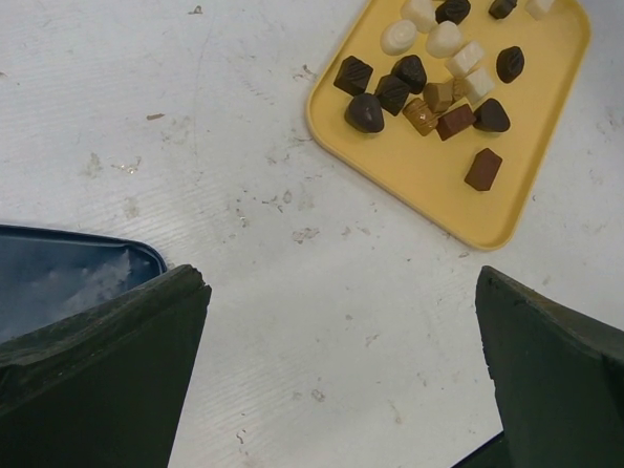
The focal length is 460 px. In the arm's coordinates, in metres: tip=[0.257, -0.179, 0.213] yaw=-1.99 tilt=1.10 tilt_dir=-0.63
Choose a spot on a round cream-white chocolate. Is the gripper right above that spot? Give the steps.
Round cream-white chocolate: at (399, 35)
Where the gripper would land: (243, 288)
Error right in the image ≈ 0.119 m
Error up in the image ≈ 0.220 m
Image right, in the arm's axes = (cos(yaw), sin(yaw)) = (cos(-1.99), sin(-1.99)) = (-0.407, -0.913)
Image up, in the arm's axes = (-sin(yaw), cos(yaw)) = (0.913, -0.407)
Move = error right × image right + error up × image up = 0.119 × (-0.407, -0.913) + 0.220 × (0.913, -0.407) = (0.152, -0.198) m
Target = tip + move = (0.257, -0.179) + (0.152, -0.198) = (0.409, -0.377) m
Length of the move = √(0.152² + (-0.198)²) = 0.250 m
Lined up (within 0.02 m)? 0.250 ≥ 0.02, so no
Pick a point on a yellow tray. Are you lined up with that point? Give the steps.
Yellow tray: at (417, 166)
Where the gripper would land: (243, 288)
Error right in the image ≈ 0.145 m
Error up in the image ≈ 0.109 m
Image right, in the arm's axes = (cos(yaw), sin(yaw)) = (cos(-1.99), sin(-1.99)) = (-0.407, -0.913)
Image up, in the arm's axes = (-sin(yaw), cos(yaw)) = (0.913, -0.407)
Move = error right × image right + error up × image up = 0.145 × (-0.407, -0.913) + 0.109 × (0.913, -0.407) = (0.041, -0.177) m
Target = tip + move = (0.257, -0.179) + (0.041, -0.177) = (0.298, -0.356) m
Length of the move = √(0.041² + (-0.177)²) = 0.182 m
Lined up (within 0.02 m)? 0.182 ≥ 0.02, so no
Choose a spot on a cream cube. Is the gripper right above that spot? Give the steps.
Cream cube: at (460, 63)
Where the gripper would land: (243, 288)
Error right in the image ≈ 0.182 m
Error up in the image ≈ 0.207 m
Image right, in the arm's axes = (cos(yaw), sin(yaw)) = (cos(-1.99), sin(-1.99)) = (-0.407, -0.913)
Image up, in the arm's axes = (-sin(yaw), cos(yaw)) = (0.913, -0.407)
Move = error right × image right + error up × image up = 0.182 × (-0.407, -0.913) + 0.207 × (0.913, -0.407) = (0.115, -0.250) m
Target = tip + move = (0.257, -0.179) + (0.115, -0.250) = (0.372, -0.429) m
Length of the move = √(0.115² + (-0.250)²) = 0.275 m
Lined up (within 0.02 m)? 0.275 ≥ 0.02, so no
